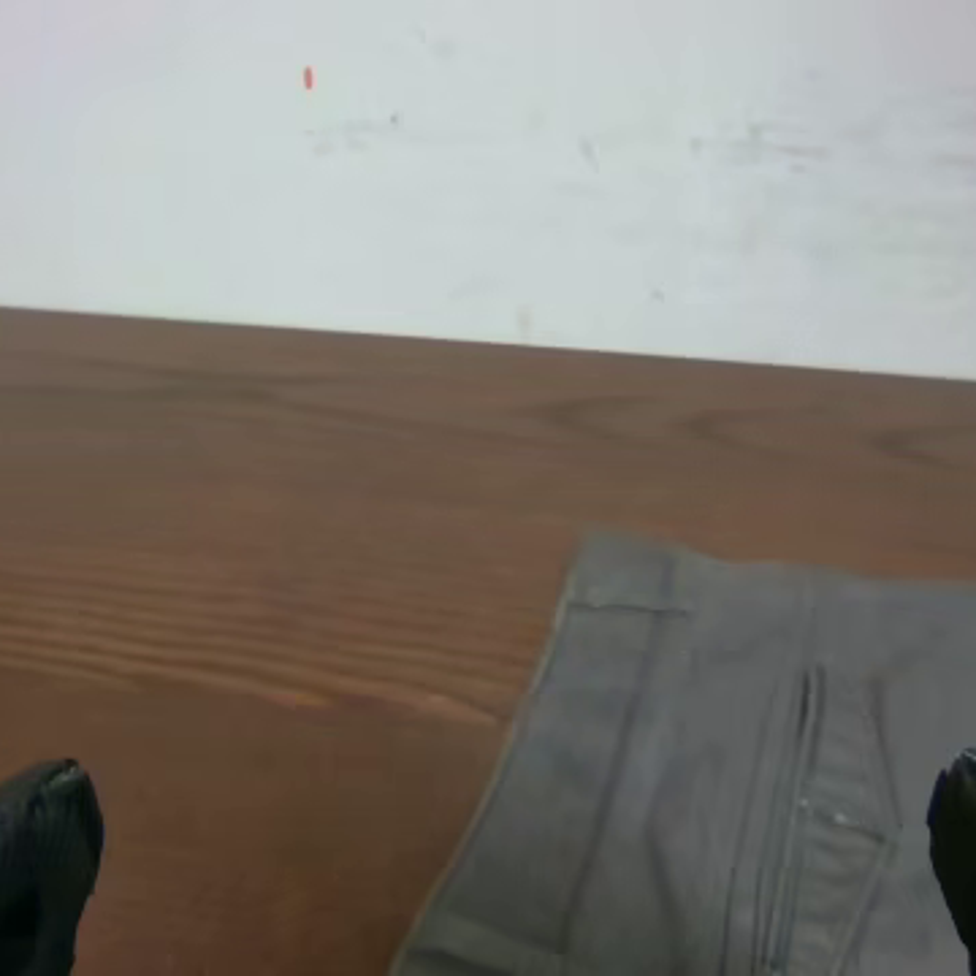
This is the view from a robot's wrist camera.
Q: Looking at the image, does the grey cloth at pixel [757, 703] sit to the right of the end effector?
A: yes
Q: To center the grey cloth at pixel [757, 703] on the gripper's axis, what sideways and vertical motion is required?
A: right: 92 millimetres / down: 149 millimetres
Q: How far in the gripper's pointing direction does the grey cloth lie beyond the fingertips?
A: 196 millimetres
